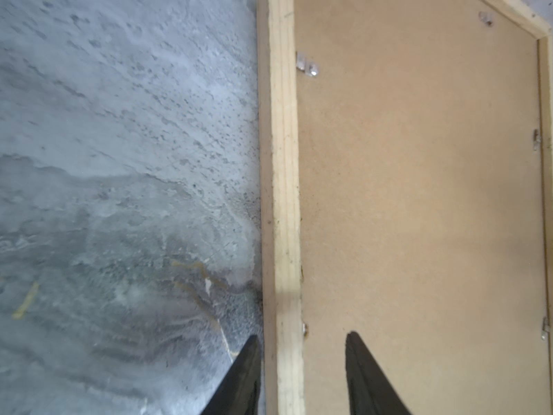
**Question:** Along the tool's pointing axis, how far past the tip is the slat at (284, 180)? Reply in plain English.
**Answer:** Roughly 4.8 cm.

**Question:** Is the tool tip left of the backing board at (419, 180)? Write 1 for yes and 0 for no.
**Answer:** 1

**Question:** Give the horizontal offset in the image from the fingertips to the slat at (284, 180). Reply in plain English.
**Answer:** My estimate is 0.8 cm to the left.

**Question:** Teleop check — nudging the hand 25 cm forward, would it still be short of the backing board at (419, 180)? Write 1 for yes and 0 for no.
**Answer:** 0

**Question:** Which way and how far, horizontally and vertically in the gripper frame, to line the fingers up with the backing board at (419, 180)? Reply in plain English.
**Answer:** Go 8.8 cm to the right and 3.1 cm up.

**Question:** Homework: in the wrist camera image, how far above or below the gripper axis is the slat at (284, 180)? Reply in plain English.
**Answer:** It's 5.0 cm up.

